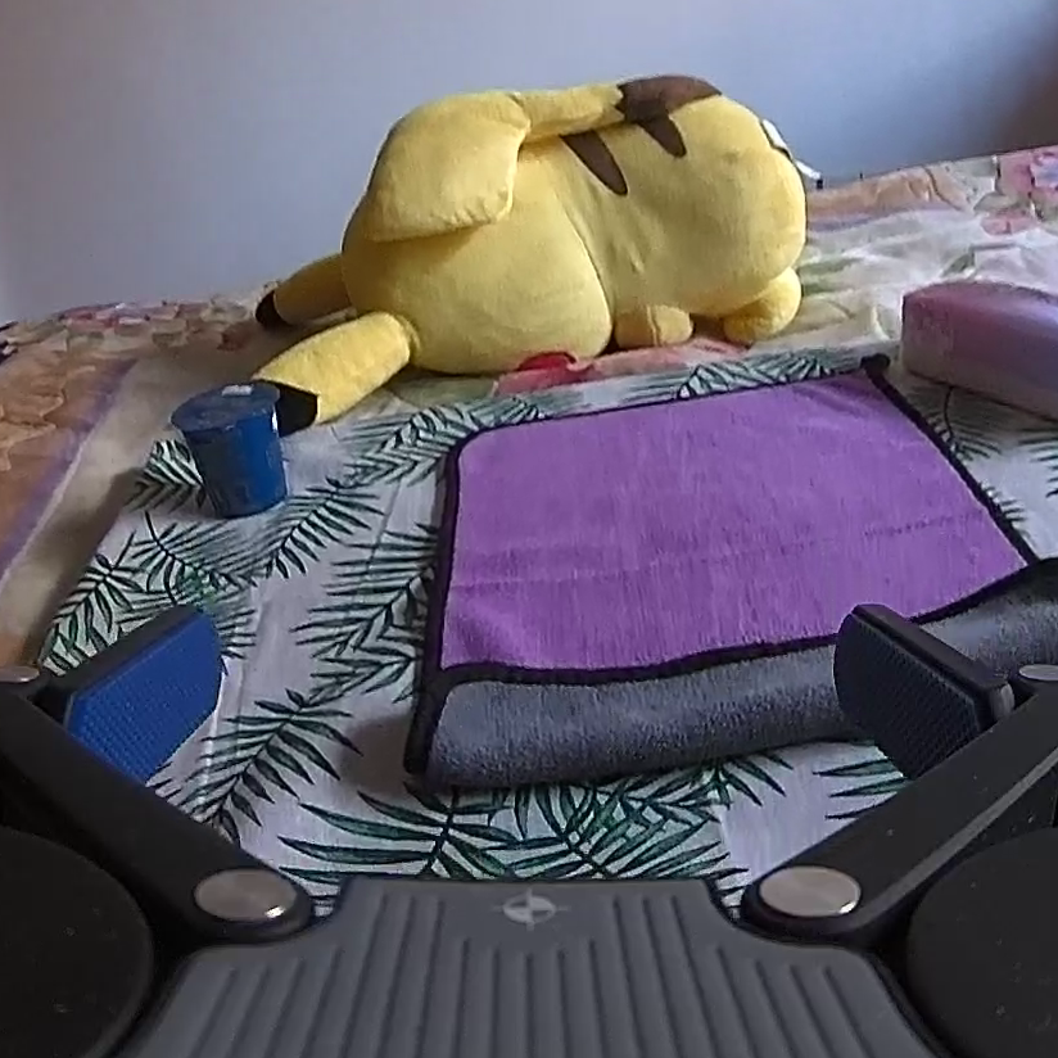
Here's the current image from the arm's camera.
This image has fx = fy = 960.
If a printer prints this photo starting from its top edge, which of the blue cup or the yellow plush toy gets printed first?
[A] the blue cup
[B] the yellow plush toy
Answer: [B]
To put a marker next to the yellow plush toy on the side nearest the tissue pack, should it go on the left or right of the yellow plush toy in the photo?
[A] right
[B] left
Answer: [A]
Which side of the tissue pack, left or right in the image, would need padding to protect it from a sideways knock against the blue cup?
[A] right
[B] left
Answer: [B]
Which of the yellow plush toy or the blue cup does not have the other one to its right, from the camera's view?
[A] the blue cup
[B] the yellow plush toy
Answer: [B]
